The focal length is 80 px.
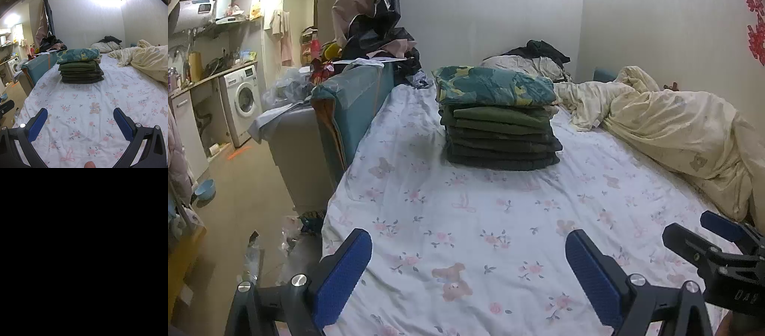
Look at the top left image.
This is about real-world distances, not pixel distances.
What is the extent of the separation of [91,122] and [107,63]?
2.459ft

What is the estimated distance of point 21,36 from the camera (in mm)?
1881

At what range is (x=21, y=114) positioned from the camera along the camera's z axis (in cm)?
32.0

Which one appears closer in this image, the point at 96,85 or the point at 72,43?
the point at 96,85

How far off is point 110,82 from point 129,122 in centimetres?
48.6

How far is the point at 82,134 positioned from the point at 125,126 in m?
0.243

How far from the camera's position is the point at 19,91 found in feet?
4.904

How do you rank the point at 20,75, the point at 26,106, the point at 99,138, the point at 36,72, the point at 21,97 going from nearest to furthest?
the point at 99,138
the point at 26,106
the point at 36,72
the point at 20,75
the point at 21,97

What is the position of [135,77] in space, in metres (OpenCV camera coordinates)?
(0.420, -0.058, 0.556)

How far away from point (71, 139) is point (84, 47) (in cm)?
165.6

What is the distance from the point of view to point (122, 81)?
52.8 cm

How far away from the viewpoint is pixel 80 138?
0.812ft

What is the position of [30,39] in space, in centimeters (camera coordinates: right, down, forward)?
(-211.7, -181.4, 226.1)

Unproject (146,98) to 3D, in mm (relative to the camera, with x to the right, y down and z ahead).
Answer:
(363, 81, 346)

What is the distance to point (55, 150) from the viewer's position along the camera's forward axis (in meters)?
0.196

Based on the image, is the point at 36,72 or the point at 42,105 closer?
the point at 42,105

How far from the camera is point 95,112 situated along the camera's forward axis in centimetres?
34.9

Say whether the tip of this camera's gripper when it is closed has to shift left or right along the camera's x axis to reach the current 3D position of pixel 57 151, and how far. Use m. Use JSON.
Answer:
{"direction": "left", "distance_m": 0.089}

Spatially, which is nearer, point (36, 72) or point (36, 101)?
point (36, 101)

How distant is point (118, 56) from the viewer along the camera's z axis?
103.7 centimetres

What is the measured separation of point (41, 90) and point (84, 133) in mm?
450

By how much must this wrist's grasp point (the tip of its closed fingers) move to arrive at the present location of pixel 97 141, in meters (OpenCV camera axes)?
(0.058, 0.168, 0.099)

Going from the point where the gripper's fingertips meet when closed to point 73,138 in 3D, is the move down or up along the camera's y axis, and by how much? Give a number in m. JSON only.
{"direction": "down", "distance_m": 0.165}

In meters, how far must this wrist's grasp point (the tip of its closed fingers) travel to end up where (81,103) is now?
0.291

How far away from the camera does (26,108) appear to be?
1.216 ft

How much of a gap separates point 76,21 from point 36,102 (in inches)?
65.20

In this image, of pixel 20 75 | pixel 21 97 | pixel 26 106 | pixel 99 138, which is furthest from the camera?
pixel 21 97
